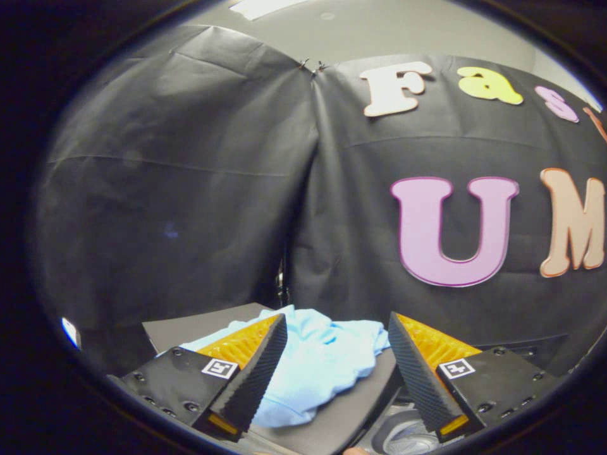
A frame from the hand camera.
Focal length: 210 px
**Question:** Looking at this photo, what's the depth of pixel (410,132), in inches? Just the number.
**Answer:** 17.4

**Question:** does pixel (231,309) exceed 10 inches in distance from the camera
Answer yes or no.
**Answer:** Yes

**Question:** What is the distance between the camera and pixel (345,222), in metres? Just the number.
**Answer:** 0.561

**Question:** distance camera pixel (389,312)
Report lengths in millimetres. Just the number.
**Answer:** 479

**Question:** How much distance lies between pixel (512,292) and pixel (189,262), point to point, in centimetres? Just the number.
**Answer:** 73.2

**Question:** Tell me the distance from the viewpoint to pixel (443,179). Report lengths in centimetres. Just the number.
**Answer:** 39.0

